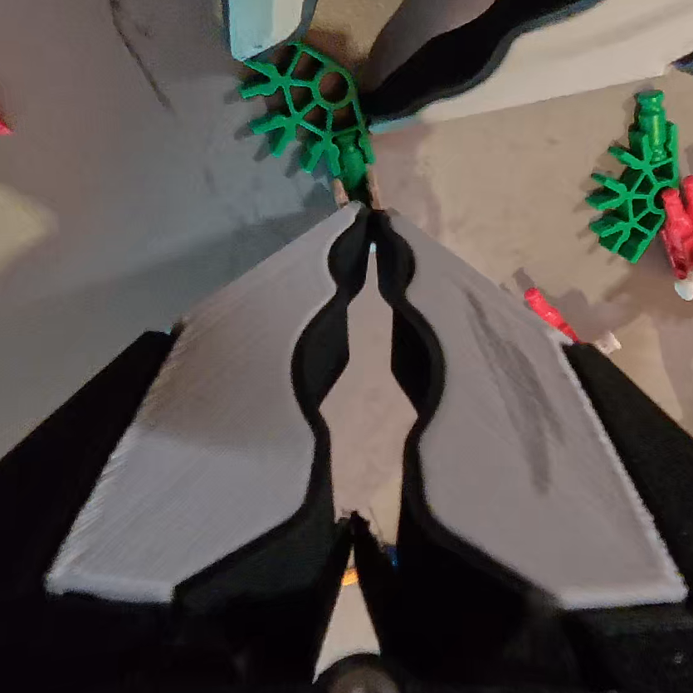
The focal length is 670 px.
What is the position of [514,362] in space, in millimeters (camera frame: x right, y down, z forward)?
(23, 2, 91)

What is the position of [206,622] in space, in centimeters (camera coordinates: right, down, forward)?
(-1.3, 2.5, 6.5)

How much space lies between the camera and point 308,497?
0.244ft

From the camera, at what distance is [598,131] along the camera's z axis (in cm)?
16.2

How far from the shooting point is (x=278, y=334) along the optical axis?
9.7 centimetres

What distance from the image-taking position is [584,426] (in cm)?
8.2

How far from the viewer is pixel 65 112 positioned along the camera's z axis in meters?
0.13

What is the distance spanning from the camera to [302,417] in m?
0.08

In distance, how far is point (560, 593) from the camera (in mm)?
66

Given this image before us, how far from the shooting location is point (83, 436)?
8.2 cm

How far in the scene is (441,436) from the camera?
0.08 metres
